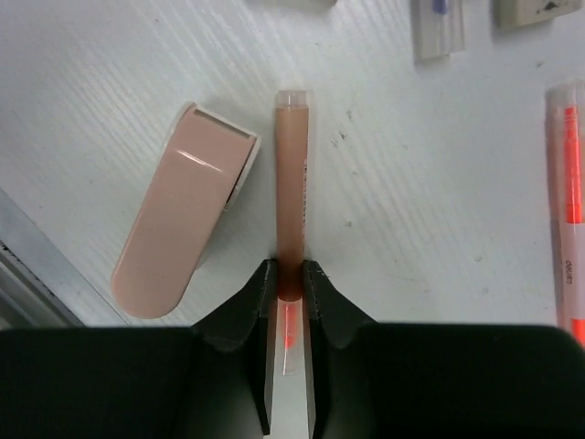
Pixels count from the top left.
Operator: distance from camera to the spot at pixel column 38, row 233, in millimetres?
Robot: Roughly 143 mm from the viewpoint.
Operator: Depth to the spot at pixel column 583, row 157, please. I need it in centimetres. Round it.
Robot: Estimated at 14 cm.
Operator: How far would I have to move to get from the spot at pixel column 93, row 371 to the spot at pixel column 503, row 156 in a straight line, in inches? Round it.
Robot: Approximately 6 in.
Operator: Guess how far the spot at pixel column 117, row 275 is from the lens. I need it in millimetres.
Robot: 107 mm or so.
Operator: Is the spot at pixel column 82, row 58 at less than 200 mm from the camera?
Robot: yes
